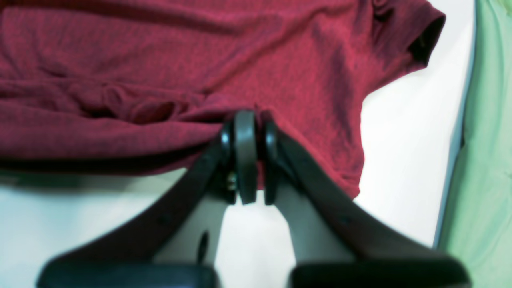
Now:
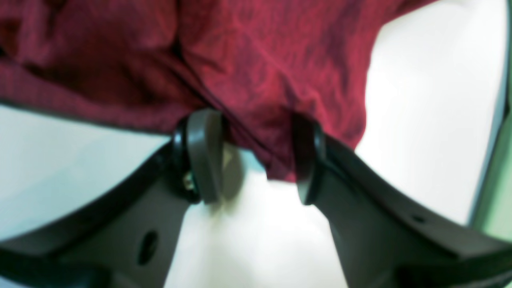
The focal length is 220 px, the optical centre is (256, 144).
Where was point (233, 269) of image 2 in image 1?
[274, 258]
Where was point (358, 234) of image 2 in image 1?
on the gripper
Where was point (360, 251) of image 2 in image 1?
on the gripper
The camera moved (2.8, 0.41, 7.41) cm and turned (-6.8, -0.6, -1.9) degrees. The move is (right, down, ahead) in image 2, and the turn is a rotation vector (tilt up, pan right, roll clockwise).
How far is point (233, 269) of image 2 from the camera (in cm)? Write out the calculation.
Same point in image 1: (274, 258)
Lens distortion: small
Without the rotation = (274, 258) rotated by (6.8, 0.6, 1.9) degrees = (272, 227)
Shift in y = 227 - 269 = -42 px
Pixels from centre = 227 - 144 = 83 px
Depth = (focal length * move down - pixels from centre * move ahead) / shift = (220 * 0.41 - 83 * 7.41) / (-42) = (90.2 - 615.03) / (-42) = -524.83 / (-42) = 12.5 cm
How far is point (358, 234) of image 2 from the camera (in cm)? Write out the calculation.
Same point in image 1: it moves with the camera, so can't triangulate
Depth ~ 6.7 cm
